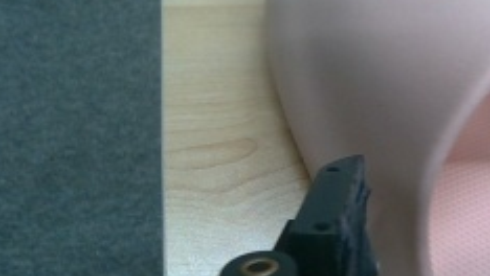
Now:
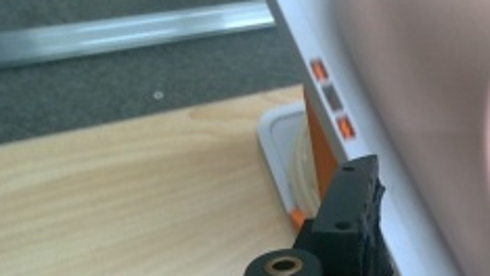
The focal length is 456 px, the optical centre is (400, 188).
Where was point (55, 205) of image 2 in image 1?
out of view
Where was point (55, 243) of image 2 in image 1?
out of view
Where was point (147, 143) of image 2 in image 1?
out of view
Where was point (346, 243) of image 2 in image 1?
on the gripper
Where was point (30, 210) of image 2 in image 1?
out of view
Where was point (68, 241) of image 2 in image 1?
out of view
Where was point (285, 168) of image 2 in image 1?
out of view
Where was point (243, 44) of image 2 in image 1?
out of view
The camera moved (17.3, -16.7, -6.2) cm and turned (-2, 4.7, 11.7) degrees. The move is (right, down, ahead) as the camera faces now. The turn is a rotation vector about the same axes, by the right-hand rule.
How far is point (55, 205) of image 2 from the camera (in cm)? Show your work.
Same point in image 1: out of view, so can't triangulate
Estimated depth ≈ 28.8 cm
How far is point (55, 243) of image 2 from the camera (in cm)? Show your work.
Same point in image 1: out of view, so can't triangulate
Estimated depth ≈ 28.0 cm
